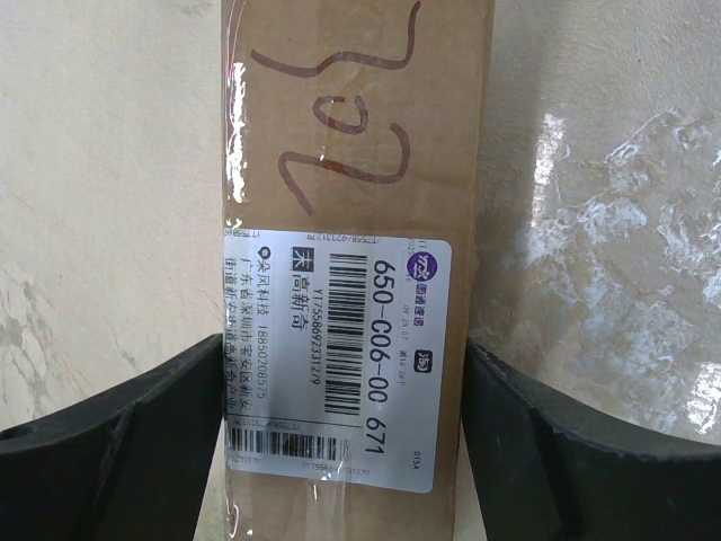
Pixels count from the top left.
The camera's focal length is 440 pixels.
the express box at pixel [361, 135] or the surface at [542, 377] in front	the express box at pixel [361, 135]
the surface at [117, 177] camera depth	28.4 cm
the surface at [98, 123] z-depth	28.7 cm
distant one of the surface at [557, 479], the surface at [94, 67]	the surface at [94, 67]
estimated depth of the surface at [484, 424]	11.2 cm
